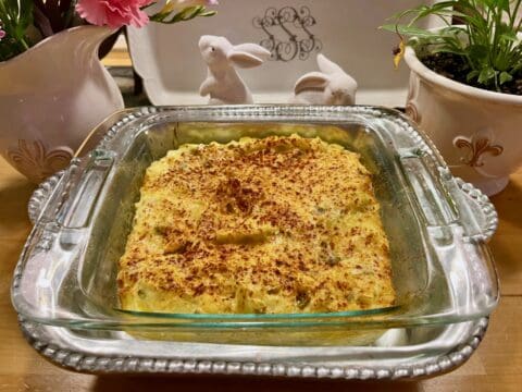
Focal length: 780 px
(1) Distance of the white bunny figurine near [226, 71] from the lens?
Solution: 0.636 m
